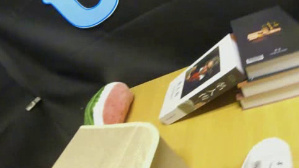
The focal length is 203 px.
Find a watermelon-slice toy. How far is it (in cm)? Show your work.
Location: (110, 105)
Edges: (87, 103), (132, 103)
Apparent span = 132 - 87 = 45 px
Real span ≈ 15.4 cm
Depth = focal length · real span / apparent span = 203 · 15.4 / 45 = 69.5 cm
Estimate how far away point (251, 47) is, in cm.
37.3
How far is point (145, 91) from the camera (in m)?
0.837
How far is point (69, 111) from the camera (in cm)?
116.4
